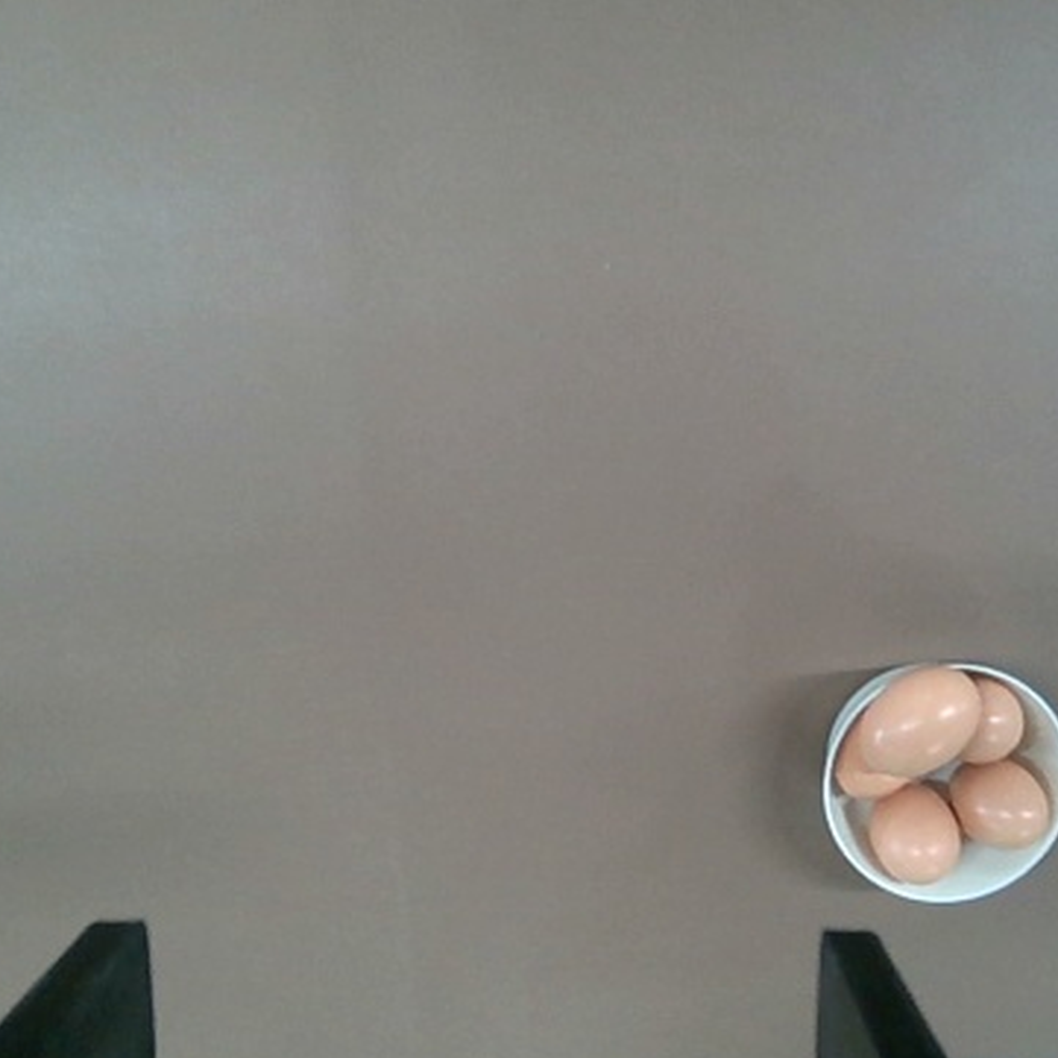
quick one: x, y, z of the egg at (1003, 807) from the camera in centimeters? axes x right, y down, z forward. (20.5, 12.6, 53.5)
